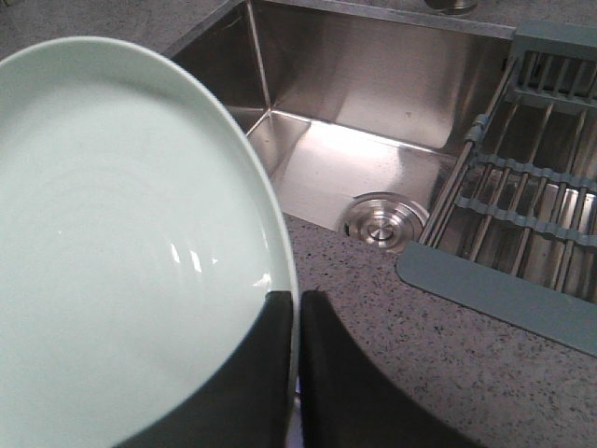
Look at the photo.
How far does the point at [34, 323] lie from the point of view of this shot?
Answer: Roughly 16.5cm.
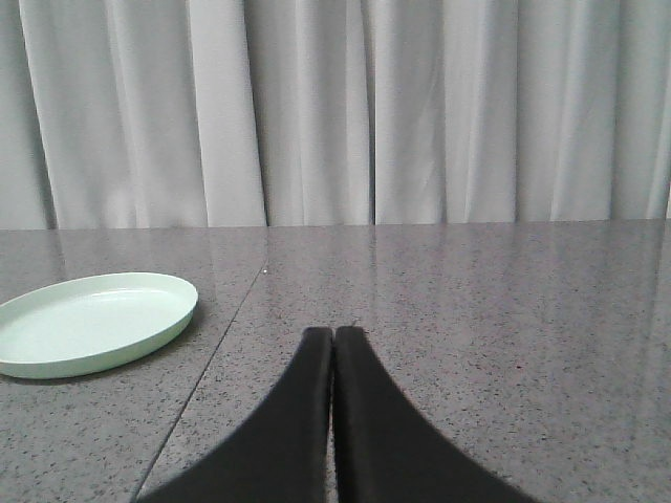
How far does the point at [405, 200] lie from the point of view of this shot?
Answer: Roughly 79.4cm.
